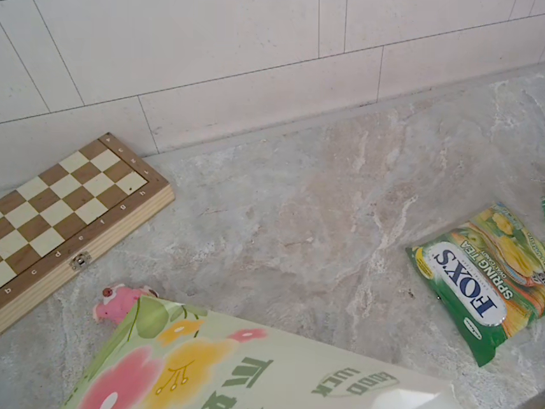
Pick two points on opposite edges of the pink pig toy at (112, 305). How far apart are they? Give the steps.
True size ≈ 4.9 cm
Edge pixels: (95, 319), (135, 288)
Size in the image = √((135 − 95)² + (319 − 288)²) = 51 px
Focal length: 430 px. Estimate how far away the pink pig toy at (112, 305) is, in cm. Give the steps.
Distance from the camera = focal length × true size / size in the image = 430 × 4.9 / 51 = 41.3 cm
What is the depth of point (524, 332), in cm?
44.4
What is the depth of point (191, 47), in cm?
50.5
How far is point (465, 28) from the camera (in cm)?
63.6
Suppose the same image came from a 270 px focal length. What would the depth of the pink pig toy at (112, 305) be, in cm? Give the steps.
Distance from the camera = focal length × true size / size in the image = 270 × 4.9 / 51 = 25.9 cm
